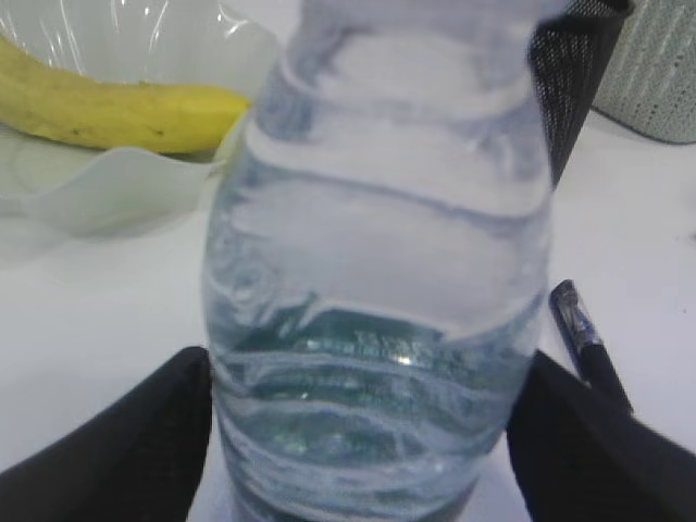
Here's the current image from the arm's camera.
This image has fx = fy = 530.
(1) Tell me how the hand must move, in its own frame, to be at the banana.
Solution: left by 16.6 centimetres, then up by 3.9 centimetres, then forward by 19.6 centimetres
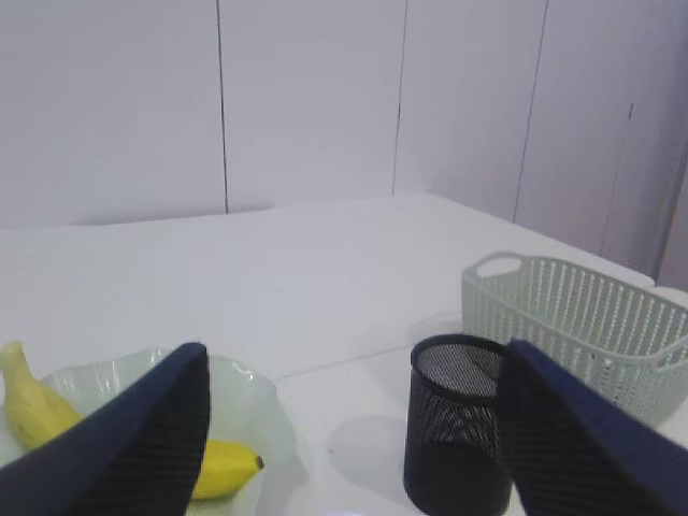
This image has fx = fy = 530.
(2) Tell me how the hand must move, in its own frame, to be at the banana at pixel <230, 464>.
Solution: left by 8.1 centimetres, then down by 20.0 centimetres, then forward by 18.1 centimetres
